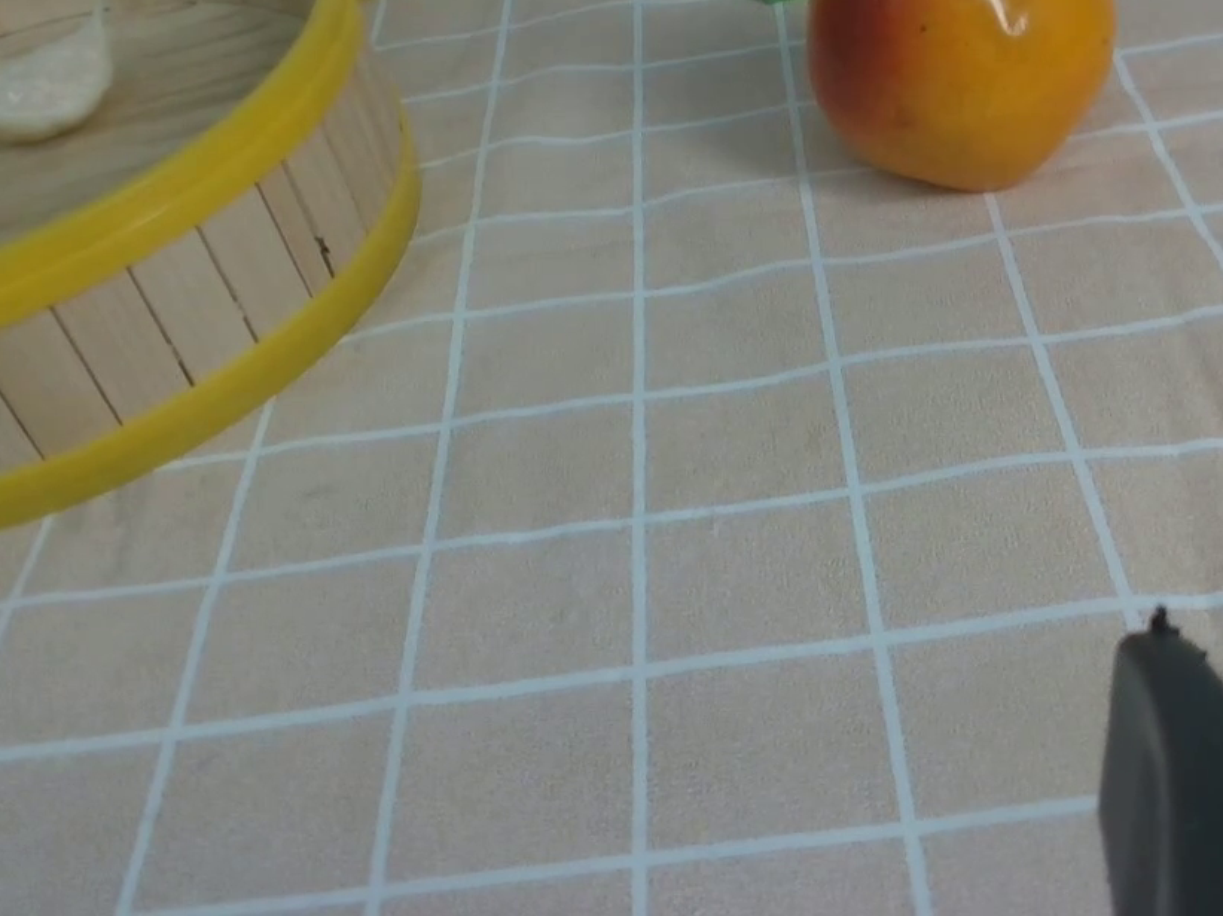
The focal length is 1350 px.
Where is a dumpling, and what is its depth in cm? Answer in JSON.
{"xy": [39, 92], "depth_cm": 40.0}
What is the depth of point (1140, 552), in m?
0.28
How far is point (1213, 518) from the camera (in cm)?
27.8
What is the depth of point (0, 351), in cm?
30.3
